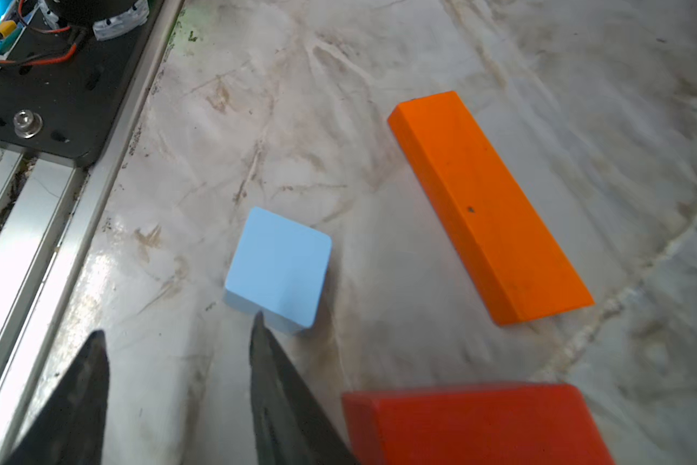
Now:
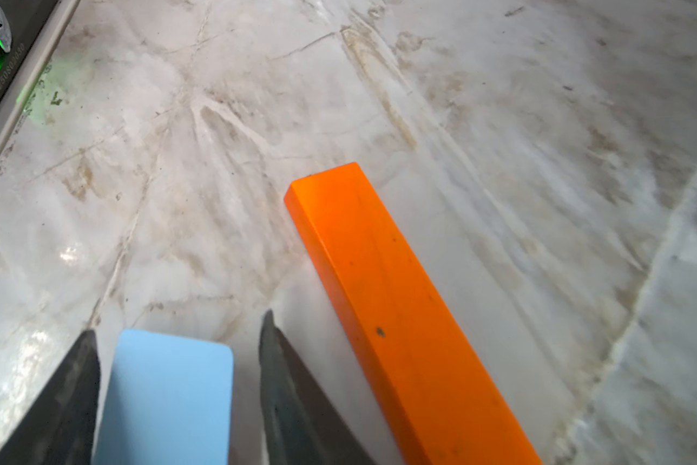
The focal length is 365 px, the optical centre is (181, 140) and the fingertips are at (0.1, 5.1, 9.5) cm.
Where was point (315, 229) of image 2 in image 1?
[418, 138]
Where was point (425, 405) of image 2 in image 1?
[504, 257]
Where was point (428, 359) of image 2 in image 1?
[509, 230]
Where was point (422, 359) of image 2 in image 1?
[504, 229]
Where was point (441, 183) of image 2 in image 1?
[526, 115]
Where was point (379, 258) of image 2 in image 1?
[472, 161]
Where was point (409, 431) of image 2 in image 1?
[489, 273]
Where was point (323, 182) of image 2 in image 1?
[425, 104]
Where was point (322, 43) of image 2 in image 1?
out of view
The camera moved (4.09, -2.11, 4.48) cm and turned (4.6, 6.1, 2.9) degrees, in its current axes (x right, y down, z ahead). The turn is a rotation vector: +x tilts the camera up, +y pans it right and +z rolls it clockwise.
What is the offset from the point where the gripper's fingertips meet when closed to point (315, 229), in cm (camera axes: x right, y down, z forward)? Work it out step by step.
In image 1: (418, 138)
Lens distortion: small, but non-square pixels can throw off triangulation
Depth by eye ≈ 12.5 cm
Right of the camera ≈ 4.6 cm
Down from the camera ≈ 2.8 cm
Offset = (right, down, depth) − fingertips = (4.6, 2.8, 12.5) − (0.1, 5.1, 9.5) = (4.5, -2.3, 3.0) cm
Between the fingers? no
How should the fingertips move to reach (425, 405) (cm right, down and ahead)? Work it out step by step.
In image 1: (504, 257)
Lens distortion: small
With the camera's turn undone = (504, 257) rotated by (-4.6, -6.1, -2.9) degrees = (453, 264)
Disparity in y = 264 − 405 = -141 px
Pixels from centre = 264 − 140 = 124 px
Depth = (focal length × move down − pixels from centre × move ahead) / disparity = (365 × (-2.11) − 124 × 4.48) / (-141) = (-770.15 − 555.52) / (-141) = -1325.67 / (-141) = 9.4 cm
Right of the camera ≈ 6.3 cm
Down from the camera ≈ 6.4 cm
Offset = (right, down, depth) − fingertips = (6.3, 6.4, 9.4) − (0.1, 5.1, 9.5) = (6.2, 1.3, -0.1) cm
Between the fingers? no
